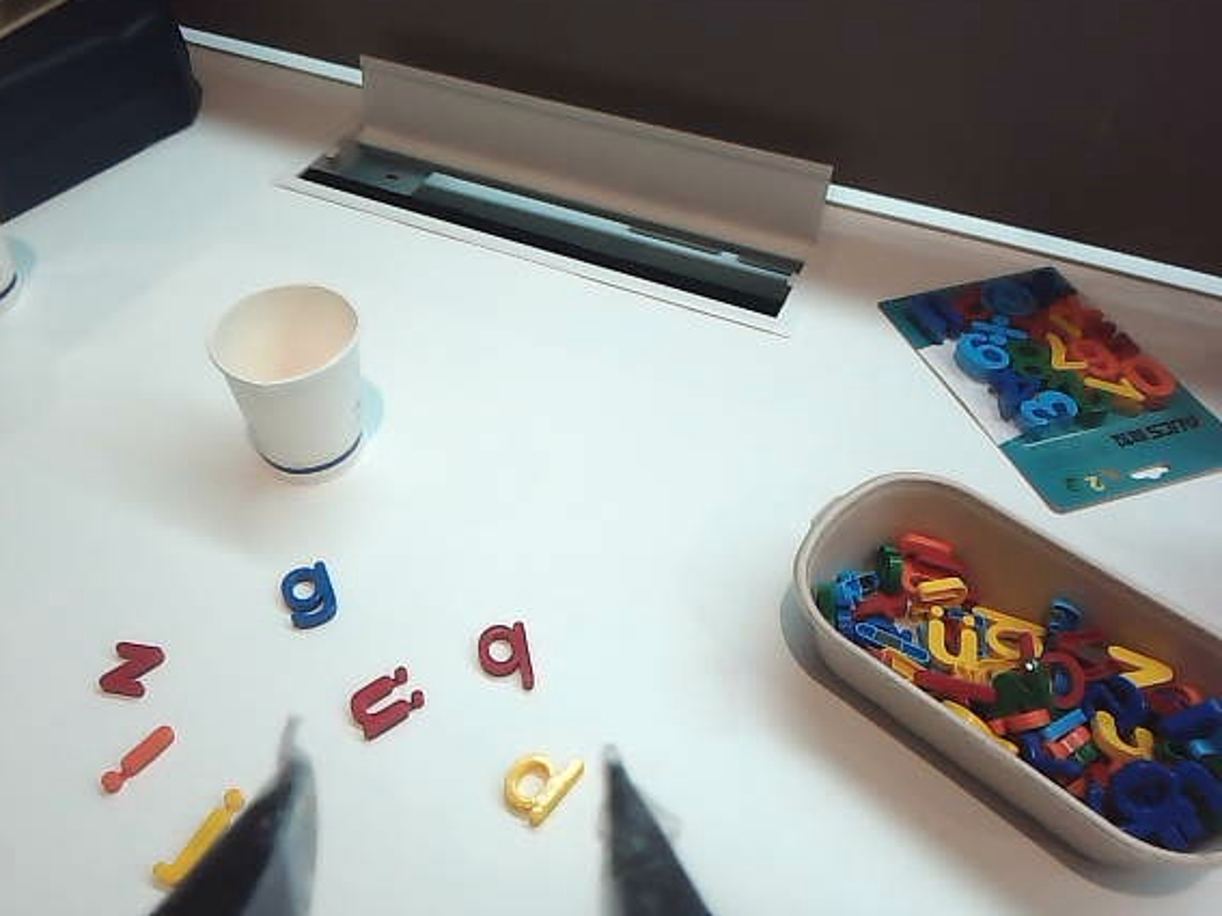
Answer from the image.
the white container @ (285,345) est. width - 0.065m
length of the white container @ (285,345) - 0.097m
